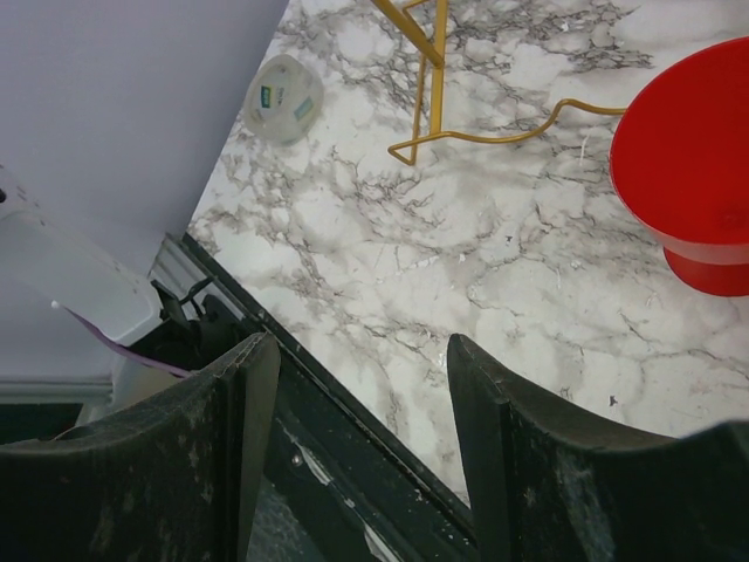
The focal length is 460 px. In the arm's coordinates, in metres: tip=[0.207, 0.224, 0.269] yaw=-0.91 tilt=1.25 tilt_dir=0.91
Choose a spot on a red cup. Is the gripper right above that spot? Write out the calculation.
Red cup: pixel (680, 149)
Going straight down, the gripper lands at: (578, 386)
Offset right in the picture ≈ 0.095 m
Offset up in the picture ≈ 0.098 m
Picture right, in the arm's axes = (cos(yaw), sin(yaw)) = (cos(-0.91), sin(-0.91)) = (0.614, -0.790)
Picture up, in the arm's axes = (-sin(yaw), cos(yaw)) = (0.790, 0.614)
Move = offset right * picture right + offset up * picture up = 0.095 * (0.614, -0.790) + 0.098 * (0.790, 0.614) = (0.136, -0.015) m
New position = tip + move = (0.207, 0.224) + (0.136, -0.015) = (0.343, 0.209) m
Length of the move = sqrt(0.136^2 + (-0.015)^2) = 0.137 m
Lined up (within 0.02 m)? 0.137 >= 0.02, so no
